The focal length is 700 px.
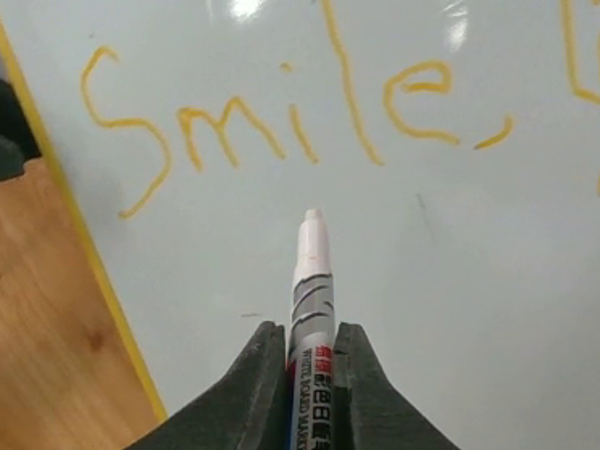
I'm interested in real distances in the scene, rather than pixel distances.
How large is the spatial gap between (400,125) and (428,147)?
13 millimetres

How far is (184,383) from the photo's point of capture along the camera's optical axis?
32.9 cm

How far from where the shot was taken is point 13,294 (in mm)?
546

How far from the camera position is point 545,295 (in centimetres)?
25.2

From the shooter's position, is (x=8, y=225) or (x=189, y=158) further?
(x=8, y=225)

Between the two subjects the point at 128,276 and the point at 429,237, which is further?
the point at 128,276

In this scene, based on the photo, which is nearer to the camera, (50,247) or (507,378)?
(507,378)

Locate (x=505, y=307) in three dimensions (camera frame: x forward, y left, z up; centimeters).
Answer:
(25.9, -7.9, -3.1)

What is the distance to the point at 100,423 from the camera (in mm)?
448

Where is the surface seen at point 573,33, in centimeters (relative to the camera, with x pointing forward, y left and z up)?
(21.8, -8.8, 6.1)

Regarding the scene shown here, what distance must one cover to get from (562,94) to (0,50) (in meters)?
0.219

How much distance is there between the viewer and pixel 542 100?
228 millimetres

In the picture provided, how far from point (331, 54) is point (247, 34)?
31mm

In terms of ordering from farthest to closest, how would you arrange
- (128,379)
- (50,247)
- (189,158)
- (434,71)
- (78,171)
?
(50,247), (128,379), (78,171), (189,158), (434,71)

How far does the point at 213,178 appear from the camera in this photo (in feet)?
0.909

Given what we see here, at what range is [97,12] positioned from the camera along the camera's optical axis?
26.7 cm

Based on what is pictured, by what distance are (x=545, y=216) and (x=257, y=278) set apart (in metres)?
0.118

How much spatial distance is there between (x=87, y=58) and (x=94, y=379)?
0.260 metres

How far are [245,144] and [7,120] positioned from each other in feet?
0.372

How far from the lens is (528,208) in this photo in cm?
24.2

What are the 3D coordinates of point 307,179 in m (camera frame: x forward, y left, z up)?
(0.262, -0.003, 0.017)

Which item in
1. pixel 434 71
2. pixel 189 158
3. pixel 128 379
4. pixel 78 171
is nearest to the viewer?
pixel 434 71

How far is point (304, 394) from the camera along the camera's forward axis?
0.367 ft
